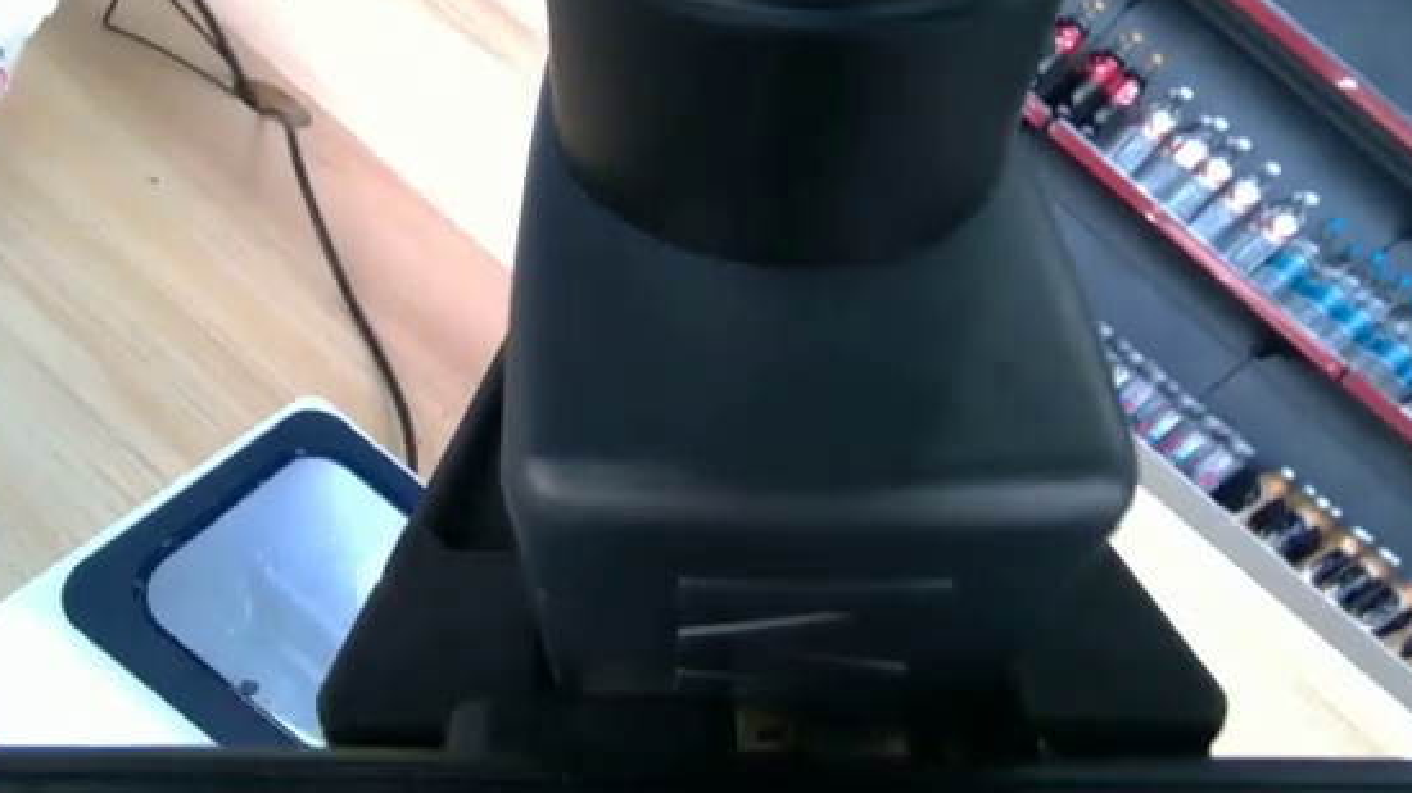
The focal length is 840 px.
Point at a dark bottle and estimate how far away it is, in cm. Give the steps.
Pixel: (1118, 98)
Opposite edges: (1079, 127), (1158, 70)
Size in the image = √((1158 − 1079)² + (127 − 70)²) = 97 px
Physical size ≈ 20.4 cm
Depth = focal length × physical size / size in the image = 840 × 20.4 / 97 = 176.7 cm
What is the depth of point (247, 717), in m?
0.182
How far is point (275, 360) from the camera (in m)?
0.361
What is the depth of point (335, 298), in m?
0.419
